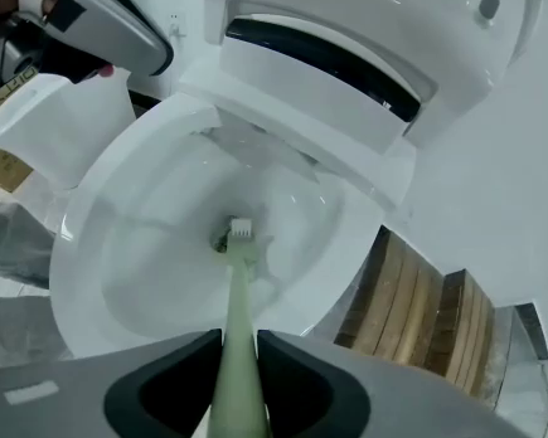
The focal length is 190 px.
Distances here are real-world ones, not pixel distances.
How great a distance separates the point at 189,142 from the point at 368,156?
0.31 meters

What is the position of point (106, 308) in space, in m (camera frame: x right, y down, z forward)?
(-0.188, 0.100, 0.150)

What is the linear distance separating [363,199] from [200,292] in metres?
0.31

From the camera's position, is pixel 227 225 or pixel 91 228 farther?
pixel 227 225

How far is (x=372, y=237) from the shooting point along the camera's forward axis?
0.807 ft

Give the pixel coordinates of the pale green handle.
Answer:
[237,403]

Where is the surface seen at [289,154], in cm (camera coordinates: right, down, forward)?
(2.9, -11.9, 35.0)

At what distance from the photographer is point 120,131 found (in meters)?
0.59

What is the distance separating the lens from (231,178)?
400mm

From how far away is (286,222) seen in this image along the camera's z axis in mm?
370

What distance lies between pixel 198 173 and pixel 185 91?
0.16 meters

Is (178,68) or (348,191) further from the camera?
(178,68)

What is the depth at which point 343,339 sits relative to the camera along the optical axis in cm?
50.6

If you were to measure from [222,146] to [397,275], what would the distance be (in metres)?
0.66

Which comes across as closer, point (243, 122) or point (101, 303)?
point (101, 303)

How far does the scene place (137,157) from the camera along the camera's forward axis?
22.6 centimetres

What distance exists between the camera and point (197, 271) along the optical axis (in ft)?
1.13

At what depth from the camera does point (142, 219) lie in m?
0.28
